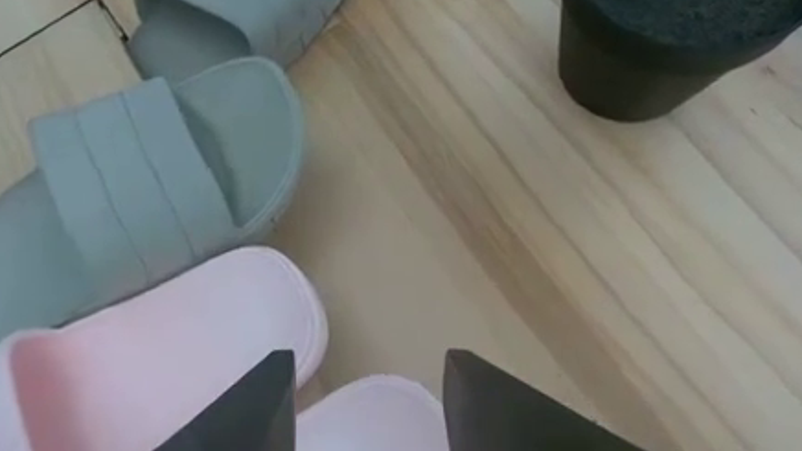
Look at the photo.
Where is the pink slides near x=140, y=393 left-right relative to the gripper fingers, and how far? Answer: left 9.7 centimetres
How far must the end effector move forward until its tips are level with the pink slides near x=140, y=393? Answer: approximately 14.9 centimetres
